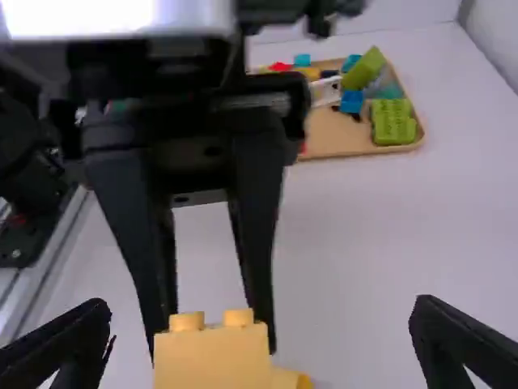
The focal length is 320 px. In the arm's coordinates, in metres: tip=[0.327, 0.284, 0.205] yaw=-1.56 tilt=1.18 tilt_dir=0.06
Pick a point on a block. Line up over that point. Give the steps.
Block: pixel (212, 360)
Spot straight below the gripper: (263, 319)
Offset right in the image ~ -0.014 m
Offset up in the image ~ -0.012 m
Image right, in the arm's axes = (cos(yaw), sin(yaw)) = (cos(-1.56), sin(-1.56)) = (0.011, -1.000)
Image up, in the arm's axes = (-sin(yaw), cos(yaw)) = (1.000, 0.011)
Move = offset right * image right + offset up * image up = -0.014 * (0.011, -1.000) + (-0.012) * (1.000, 0.011) = (-0.012, 0.014) m
New position = tip + move = (0.327, 0.284) + (-0.012, 0.014) = (0.315, 0.298) m
Length of the move = sqrt((-0.012)**2 + 0.014**2) = 0.018 m
Lined up before moving (within 0.02 m)? 0.018 < 0.02, so yes
